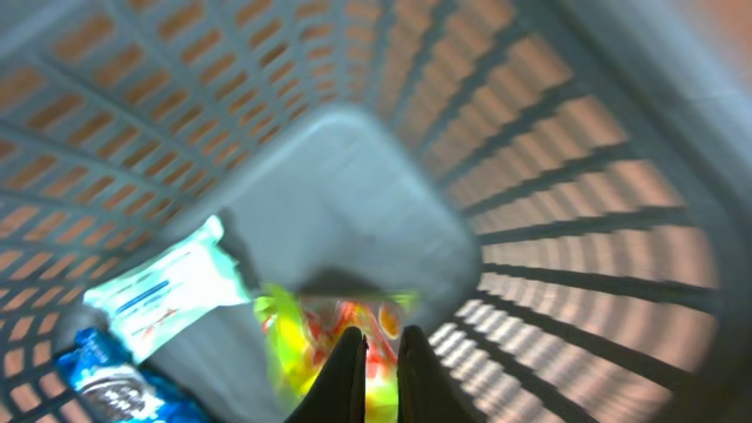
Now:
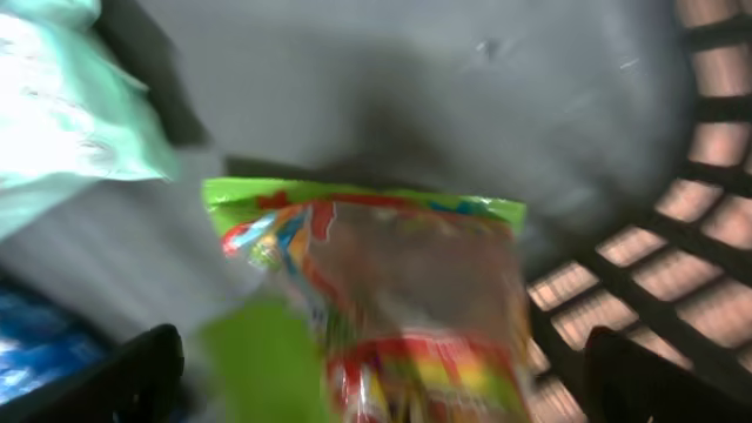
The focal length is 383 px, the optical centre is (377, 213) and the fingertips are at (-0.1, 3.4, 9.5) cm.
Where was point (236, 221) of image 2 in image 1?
[267, 316]
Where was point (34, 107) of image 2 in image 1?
[198, 276]
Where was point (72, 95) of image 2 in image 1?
[213, 269]
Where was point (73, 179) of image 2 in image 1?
[202, 309]
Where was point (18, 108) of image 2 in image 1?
[191, 277]
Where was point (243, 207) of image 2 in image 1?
[269, 310]
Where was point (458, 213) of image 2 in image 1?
[381, 298]
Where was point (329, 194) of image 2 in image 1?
[316, 296]
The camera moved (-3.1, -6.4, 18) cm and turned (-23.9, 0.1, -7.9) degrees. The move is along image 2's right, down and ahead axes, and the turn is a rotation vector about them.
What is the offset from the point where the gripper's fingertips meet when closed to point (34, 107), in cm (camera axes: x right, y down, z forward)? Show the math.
Same point in image 1: (198, 276)
Lens distortion: small
Corrected for the turn = (198, 276) rotated by (23.9, -0.1, 7.9) degrees = (195, 87)
Parallax in x = 195 - 34 = 161 px
Pixels from centre = 195 - 377 = -182 px
Depth = (focal length * move right - pixels from centre * move ahead) / parallax = (383 * (-3.1) - (-182) * 18) / 161 = (-1187.3 - (-3276)) / 161 = 2088.7 / 161 = 13.0 cm
Right of the camera ~ -11.8 cm
Down from the camera ~ -3.6 cm
From the fingertips = (right, down, depth) - fingertips = (-11.8, -3.6, 13.0) - (-0.1, 3.4, 9.5) = (-11.7, -7.0, 3.5) cm
Between the fingers? no
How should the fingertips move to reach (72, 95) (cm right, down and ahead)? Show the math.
Same point in image 1: (213, 269)
Lens distortion: small
Corrected for the turn = (213, 269) rotated by (23.9, -0.1, 7.9) degrees = (211, 82)
Parallax in x = 211 - 72 = 139 px
Pixels from centre = 211 - 377 = -166 px
Depth = (focal length * move right - pixels from centre * move ahead) / parallax = (383 * (-3.1) - (-166) * 18) / 139 = (-1187.3 - (-2988)) / 139 = 1800.7 / 139 = 13.0 cm
Right of the camera = (x - centre x) * depth / focal length = (72 - 377) * 13.0 / 383 = -10.4 cm
Down from the camera = (y - centre y) * depth / focal length = (95 - 213) * 13.0 / 383 = -4.0 cm
From the fingertips = (right, down, depth) - fingertips = (-10.4, -4.0, 13.0) - (-0.1, 3.4, 9.5) = (-10.3, -7.4, 3.5) cm
Between the fingers? no
